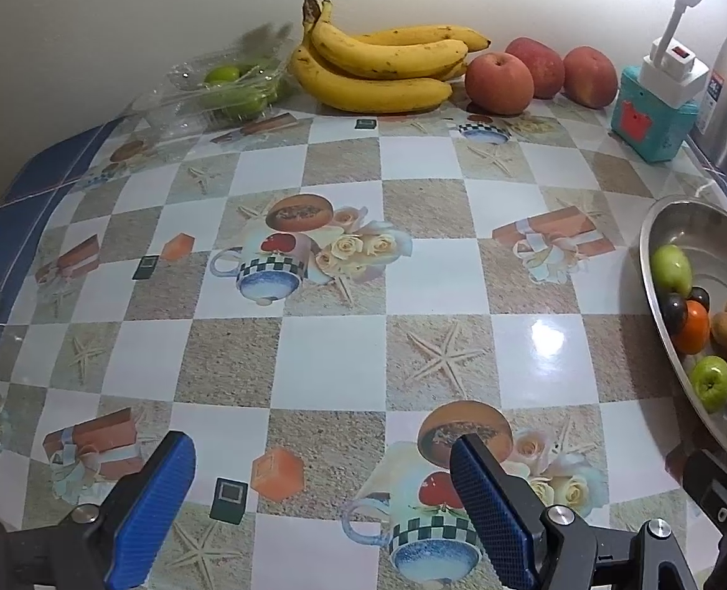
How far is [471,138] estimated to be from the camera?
0.33 metres

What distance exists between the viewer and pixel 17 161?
1.639 feet

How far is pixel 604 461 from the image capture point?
176mm

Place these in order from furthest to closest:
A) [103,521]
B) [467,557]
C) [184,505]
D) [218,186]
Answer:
[218,186]
[184,505]
[467,557]
[103,521]

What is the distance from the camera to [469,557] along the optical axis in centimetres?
15.7

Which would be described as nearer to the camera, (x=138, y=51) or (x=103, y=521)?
(x=103, y=521)

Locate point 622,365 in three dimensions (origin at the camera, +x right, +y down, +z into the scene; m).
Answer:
(0.172, 0.041, 0.207)

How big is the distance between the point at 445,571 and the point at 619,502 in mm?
110

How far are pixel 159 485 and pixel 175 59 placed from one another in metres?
0.56

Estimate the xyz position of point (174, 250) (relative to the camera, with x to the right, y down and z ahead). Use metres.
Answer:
(-0.155, -0.039, 0.289)

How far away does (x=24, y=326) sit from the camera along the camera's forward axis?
0.26 meters

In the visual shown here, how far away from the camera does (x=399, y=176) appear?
1.002 feet

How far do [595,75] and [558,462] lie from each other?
42.5 centimetres

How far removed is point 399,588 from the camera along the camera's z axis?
15.0 cm

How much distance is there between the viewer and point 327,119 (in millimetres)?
375

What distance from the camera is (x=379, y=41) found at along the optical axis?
0.35m

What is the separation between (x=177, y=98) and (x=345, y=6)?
0.773 feet

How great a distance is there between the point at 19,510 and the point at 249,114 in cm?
44.5

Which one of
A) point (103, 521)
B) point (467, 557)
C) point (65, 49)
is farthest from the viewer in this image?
point (65, 49)

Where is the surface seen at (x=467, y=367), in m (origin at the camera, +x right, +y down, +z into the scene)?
(0.062, 0.041, 0.217)

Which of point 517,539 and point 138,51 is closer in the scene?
point 517,539

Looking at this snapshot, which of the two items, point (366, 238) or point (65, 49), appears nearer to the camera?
point (366, 238)

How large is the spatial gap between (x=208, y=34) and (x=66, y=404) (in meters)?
0.48
